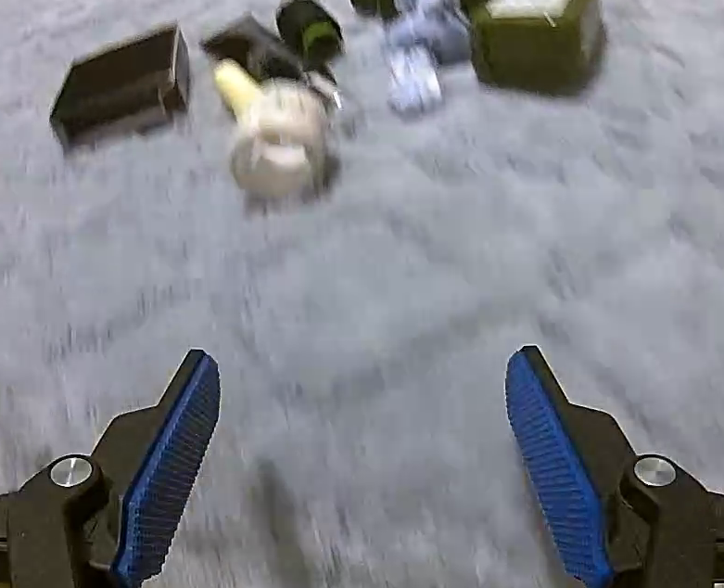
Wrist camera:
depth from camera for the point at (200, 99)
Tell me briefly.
About 10.6 inches from the camera.

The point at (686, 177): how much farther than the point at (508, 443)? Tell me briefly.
Roughly 1.2 inches farther from the camera.

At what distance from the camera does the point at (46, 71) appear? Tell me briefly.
About 13.3 inches from the camera.

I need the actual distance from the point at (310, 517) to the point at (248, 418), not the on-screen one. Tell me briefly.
Straight line: 1.3 inches.

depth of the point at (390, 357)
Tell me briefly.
Maybe 6.1 inches.

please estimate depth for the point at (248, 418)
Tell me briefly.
Looks like 6.1 inches.

